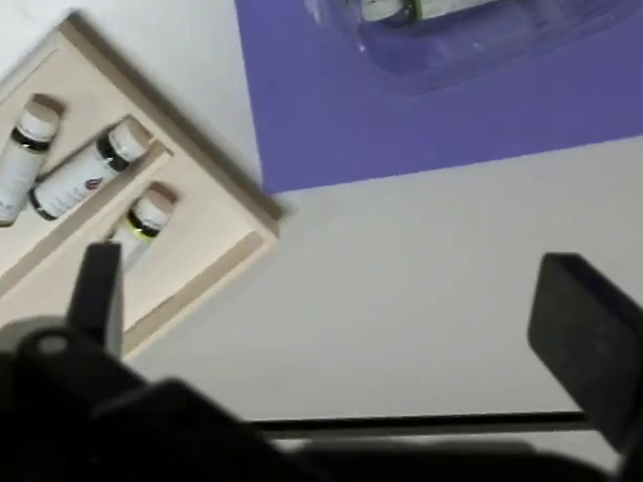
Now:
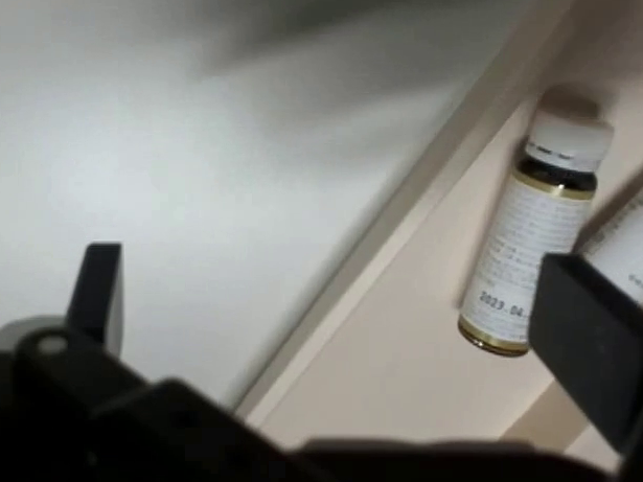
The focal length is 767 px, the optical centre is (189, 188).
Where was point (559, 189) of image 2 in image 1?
[25, 147]
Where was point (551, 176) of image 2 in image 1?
[23, 140]
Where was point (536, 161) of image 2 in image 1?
[18, 131]
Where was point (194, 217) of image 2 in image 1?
out of view
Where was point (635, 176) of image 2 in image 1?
[78, 148]
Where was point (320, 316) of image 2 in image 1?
out of view
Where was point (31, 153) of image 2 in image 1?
out of view
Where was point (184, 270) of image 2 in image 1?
out of view
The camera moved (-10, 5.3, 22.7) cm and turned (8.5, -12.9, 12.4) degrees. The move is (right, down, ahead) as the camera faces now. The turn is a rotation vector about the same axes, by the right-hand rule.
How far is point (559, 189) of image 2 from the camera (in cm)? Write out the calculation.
Same point in image 1: (25, 147)
Lens distortion: small
Corrected for the turn = (25, 147) rotated by (-8.5, 12.9, -12.4) degrees = (206, 277)
Parallax in x = 206 - 559 = -353 px
Pixels from centre = 206 - 189 = 17 px
Depth = (focal length * move right - pixels from centre * move ahead) / parallax = (767 * (-10) - 17 * 22.7) / (-353) = (-7670 - 385.9) / (-353) = -8055.9 / (-353) = 22.8 cm
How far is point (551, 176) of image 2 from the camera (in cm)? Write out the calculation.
Same point in image 1: (23, 140)
Lens distortion: small
Corrected for the turn = (23, 140) rotated by (-8.5, 12.9, -12.4) degrees = (203, 271)
Parallax in x = 203 - 551 = -348 px
Pixels from centre = 203 - 189 = 14 px
Depth = (focal length * move right - pixels from centre * move ahead) / parallax = (767 * (-10) - 14 * 22.7) / (-348) = (-7670 - 317.8) / (-348) = -7987.8 / (-348) = 23.0 cm
